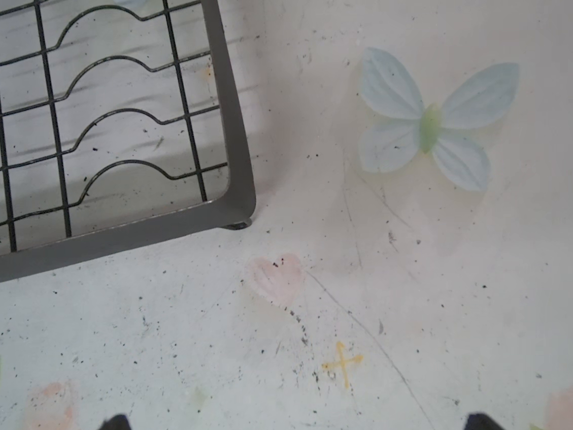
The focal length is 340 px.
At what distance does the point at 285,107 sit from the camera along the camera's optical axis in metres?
0.241

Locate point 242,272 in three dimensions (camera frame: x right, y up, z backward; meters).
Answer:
(-0.029, -0.037, -0.225)

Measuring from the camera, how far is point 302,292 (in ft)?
0.717

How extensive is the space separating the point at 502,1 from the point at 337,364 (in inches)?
9.97

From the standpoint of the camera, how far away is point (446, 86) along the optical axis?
23.1 centimetres

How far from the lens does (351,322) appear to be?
0.693 feet

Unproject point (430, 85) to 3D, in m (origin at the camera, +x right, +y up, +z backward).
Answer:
(0.097, 0.081, -0.232)

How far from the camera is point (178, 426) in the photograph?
0.214 meters

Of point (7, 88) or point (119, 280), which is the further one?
point (7, 88)

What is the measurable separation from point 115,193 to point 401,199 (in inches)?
7.65

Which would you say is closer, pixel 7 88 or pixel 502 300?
pixel 502 300

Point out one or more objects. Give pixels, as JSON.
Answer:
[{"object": "black wire dish rack", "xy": [32, 254]}]

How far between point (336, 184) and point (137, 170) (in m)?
0.138

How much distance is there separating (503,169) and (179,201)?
0.704 ft

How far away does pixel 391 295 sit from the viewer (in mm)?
211

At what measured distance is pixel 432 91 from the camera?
0.231m

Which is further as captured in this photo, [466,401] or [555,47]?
[555,47]

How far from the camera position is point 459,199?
216mm
